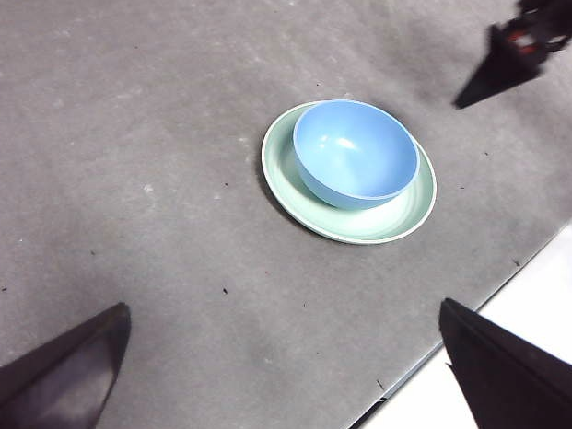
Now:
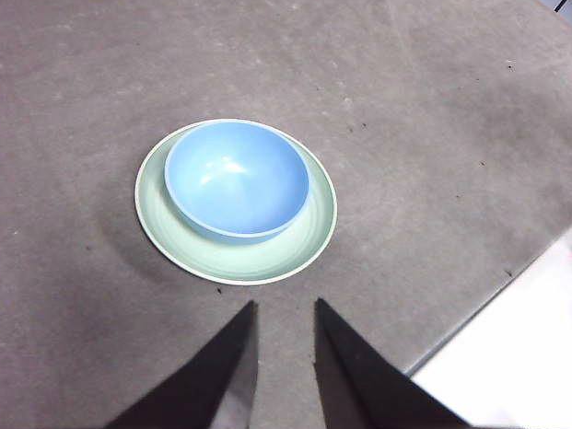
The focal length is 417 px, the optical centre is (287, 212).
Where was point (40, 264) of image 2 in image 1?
[46, 271]
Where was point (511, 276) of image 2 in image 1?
[519, 266]
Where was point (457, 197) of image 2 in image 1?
[462, 188]
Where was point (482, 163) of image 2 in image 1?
[485, 153]
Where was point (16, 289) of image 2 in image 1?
[23, 296]
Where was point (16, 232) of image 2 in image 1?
[21, 239]
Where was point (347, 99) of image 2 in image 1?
[348, 94]
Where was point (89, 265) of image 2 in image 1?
[95, 270]
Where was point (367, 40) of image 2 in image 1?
[366, 34]
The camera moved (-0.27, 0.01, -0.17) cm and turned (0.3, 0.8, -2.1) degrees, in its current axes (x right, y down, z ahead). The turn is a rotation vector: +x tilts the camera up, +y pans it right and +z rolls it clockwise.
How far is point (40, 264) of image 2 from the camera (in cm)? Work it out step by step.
Match in image 1: (46, 271)
Lens distortion: small
With the camera's turn undone = (46, 271) rotated by (-0.3, -0.8, 2.1) degrees = (36, 265)
Parallax in x = 36 - 40 = -4 px, too small to triangulate
Depth ≈ 36.2 cm
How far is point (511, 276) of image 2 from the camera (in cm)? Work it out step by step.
Match in image 1: (519, 266)
Lens distortion: small
With the camera's turn undone = (519, 266) rotated by (-0.3, -0.8, 2.1) degrees = (509, 276)
Parallax in x = 509 - 511 = -2 px, too small to triangulate
Depth ≈ 46.7 cm
